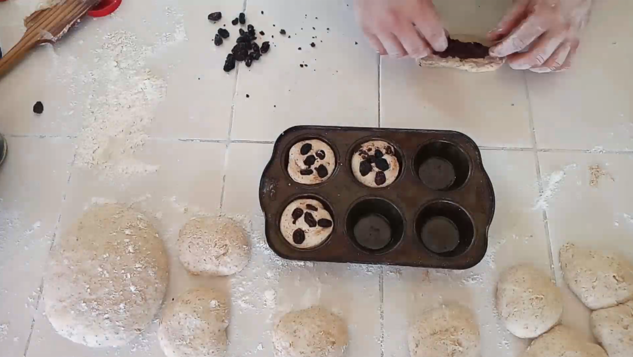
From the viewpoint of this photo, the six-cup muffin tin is 872mm away.
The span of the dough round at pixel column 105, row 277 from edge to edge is 137mm.
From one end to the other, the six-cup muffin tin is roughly 266mm.
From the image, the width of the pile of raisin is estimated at 65mm.
